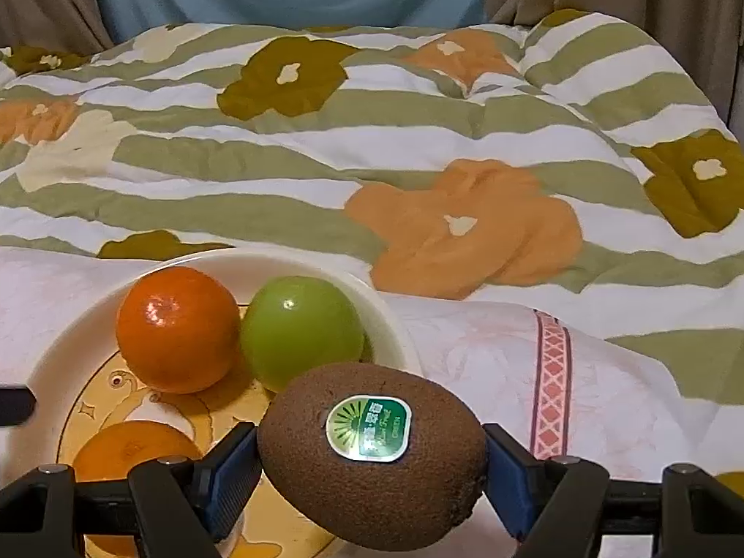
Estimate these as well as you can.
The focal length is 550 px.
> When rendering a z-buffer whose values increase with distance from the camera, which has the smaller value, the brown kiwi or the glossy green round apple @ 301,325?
the brown kiwi
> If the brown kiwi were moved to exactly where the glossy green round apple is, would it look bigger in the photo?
no
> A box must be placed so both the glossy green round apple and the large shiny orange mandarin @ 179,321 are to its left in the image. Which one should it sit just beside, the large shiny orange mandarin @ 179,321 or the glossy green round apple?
the glossy green round apple
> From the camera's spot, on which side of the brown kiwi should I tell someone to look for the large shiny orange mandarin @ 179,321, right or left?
left
